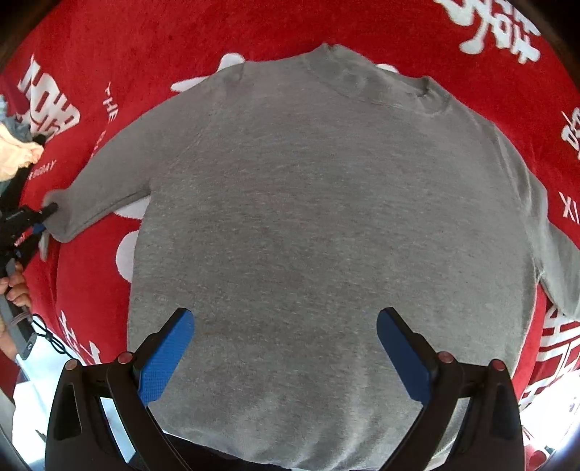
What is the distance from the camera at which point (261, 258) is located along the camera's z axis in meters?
0.16

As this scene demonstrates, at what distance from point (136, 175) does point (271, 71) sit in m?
0.19

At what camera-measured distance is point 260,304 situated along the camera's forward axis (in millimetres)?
156

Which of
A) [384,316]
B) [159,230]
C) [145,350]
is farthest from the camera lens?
[159,230]

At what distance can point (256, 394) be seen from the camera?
147 millimetres

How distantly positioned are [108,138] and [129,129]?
96 millimetres

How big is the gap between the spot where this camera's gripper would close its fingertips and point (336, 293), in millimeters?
41

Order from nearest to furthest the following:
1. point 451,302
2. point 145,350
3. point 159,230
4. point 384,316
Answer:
point 145,350, point 384,316, point 451,302, point 159,230

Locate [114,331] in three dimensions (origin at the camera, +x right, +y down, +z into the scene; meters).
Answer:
(-0.190, 0.094, 0.181)

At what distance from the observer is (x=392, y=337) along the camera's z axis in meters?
0.09

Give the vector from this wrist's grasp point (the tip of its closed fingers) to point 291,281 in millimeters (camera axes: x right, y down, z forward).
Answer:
(4, -12, 27)

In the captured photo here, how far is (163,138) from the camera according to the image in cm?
20.1

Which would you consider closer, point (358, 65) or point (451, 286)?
point (451, 286)

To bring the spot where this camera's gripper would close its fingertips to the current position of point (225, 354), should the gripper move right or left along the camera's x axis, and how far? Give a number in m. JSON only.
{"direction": "left", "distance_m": 0.047}

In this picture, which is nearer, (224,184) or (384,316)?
(384,316)

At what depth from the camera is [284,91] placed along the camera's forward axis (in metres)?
0.19

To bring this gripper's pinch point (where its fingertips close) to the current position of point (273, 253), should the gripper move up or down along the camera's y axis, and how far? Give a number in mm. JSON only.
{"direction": "up", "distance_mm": 32}

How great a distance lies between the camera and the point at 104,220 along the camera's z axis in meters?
0.20

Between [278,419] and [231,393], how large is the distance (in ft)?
0.15

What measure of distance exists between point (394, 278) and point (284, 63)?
26.0 centimetres

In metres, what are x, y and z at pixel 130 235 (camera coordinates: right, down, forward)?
(-0.158, -0.012, 0.189)

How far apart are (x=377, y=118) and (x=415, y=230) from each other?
0.369ft

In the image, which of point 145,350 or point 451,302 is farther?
point 451,302

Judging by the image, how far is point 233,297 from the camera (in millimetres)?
159

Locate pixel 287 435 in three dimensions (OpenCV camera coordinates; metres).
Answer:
(0.002, 0.162, 0.141)

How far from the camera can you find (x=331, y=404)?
13.8 cm

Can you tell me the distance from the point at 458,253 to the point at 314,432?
19.2 cm
